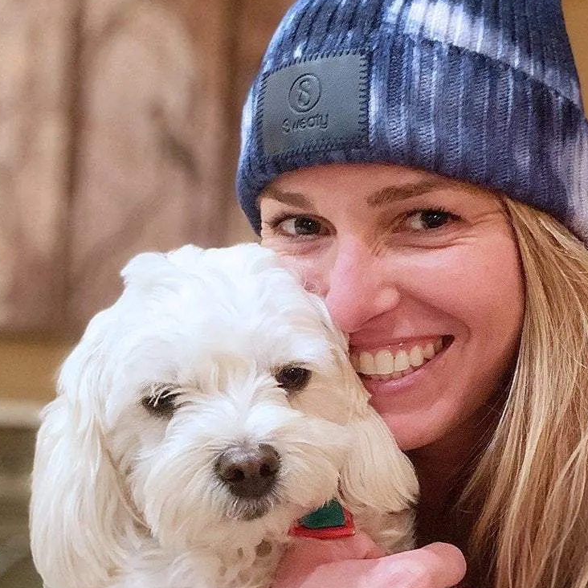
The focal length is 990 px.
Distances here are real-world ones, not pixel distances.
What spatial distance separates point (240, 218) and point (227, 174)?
174mm

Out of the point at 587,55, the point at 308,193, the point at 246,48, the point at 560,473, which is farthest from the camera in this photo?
the point at 246,48

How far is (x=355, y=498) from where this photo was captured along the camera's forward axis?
1.04m

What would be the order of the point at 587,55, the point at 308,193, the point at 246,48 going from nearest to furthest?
the point at 308,193
the point at 587,55
the point at 246,48

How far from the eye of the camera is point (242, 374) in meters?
1.06

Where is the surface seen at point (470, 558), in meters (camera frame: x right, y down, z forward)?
(0.19, 0.29, 1.07)

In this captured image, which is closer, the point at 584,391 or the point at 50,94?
the point at 584,391

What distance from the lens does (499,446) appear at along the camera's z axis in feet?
3.38

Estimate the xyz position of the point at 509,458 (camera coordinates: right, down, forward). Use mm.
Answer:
(222, 169, 1000)

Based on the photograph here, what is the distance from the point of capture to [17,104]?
3622mm

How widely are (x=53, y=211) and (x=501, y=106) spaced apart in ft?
9.10

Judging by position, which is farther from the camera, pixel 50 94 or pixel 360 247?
pixel 50 94

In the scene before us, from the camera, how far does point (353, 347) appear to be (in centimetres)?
113

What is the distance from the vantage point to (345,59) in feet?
3.64

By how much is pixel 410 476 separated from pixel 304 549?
0.14m

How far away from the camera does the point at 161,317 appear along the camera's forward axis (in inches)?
41.9

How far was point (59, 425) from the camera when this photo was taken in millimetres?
1123

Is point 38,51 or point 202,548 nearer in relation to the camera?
point 202,548

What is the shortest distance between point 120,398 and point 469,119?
47 centimetres

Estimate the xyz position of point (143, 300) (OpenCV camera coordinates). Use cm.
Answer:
(-16, 1, 111)

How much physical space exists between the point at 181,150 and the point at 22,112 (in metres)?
0.58

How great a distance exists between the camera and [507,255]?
108cm

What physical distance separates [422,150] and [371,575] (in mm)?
448
